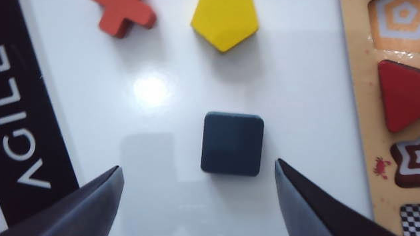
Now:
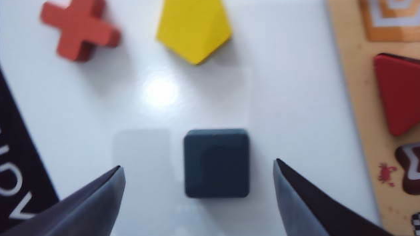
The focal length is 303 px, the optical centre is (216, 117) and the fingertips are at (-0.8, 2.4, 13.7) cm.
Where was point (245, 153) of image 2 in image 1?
[259, 134]
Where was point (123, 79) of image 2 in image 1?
[153, 58]
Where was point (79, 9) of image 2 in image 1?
out of view
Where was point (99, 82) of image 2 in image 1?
[131, 58]
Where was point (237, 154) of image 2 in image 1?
[252, 136]
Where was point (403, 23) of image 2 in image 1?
[405, 35]
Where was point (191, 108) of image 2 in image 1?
[213, 91]
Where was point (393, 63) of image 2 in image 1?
[395, 68]
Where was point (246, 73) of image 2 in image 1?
[266, 66]
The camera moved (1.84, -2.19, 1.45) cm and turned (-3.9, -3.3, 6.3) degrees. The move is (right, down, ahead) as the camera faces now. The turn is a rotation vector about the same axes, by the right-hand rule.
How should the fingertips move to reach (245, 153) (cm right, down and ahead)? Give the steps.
Match in image 1: (259, 134)
Lens distortion: small
With the camera's turn undone = (259, 134) rotated by (3.9, 3.3, -6.3) degrees = (277, 108)
Disparity in y = 108 - 153 = -45 px
Pixels from centre = 108 - 117 = -9 px
Depth = (focal length * move down - pixels from centre * move ahead) / disparity = (303 * (-2.19) - (-9) * 1.45) / (-45) = (-663.57 - (-13.05)) / (-45) = -650.52 / (-45) = 14.5 cm
Right of the camera = (x - centre x) * depth / focal length = (245 - 216) * 14.5 / 303 = 1.4 cm
Down from the camera = (y - centre y) * depth / focal length = (153 - 117) * 14.5 / 303 = 1.7 cm
Offset = (right, down, depth) - fingertips = (1.4, 1.7, 14.5) - (-0.8, 2.4, 13.7) = (2.2, -0.7, 0.8) cm
Between the fingers? maybe
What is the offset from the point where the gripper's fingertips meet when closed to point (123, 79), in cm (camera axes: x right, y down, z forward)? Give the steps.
Match in image 1: (153, 58)
Lens distortion: small
With the camera's turn undone = (153, 58) rotated by (3.9, 3.3, -6.3) degrees = (163, 43)
Disparity in x = 163 - 123 = 40 px
Pixels from centre = 163 - 216 = -53 px
Depth = (focal length * move right - pixels from centre * move ahead) / disparity = (303 * 1.84 - (-53) * 1.45) / 40 = (557.52 - (-76.85)) / 40 = 634.37 / 40 = 15.9 cm
Right of the camera = (x - centre x) * depth / focal length = (123 - 216) * 15.9 / 303 = -4.9 cm
Down from the camera = (y - centre y) * depth / focal length = (79 - 117) * 15.9 / 303 = -2.0 cm
Offset = (right, down, depth) - fingertips = (-4.9, -2.0, 15.9) - (-0.8, 2.4, 13.7) = (-4.1, -4.4, 2.2) cm
Between the fingers? no
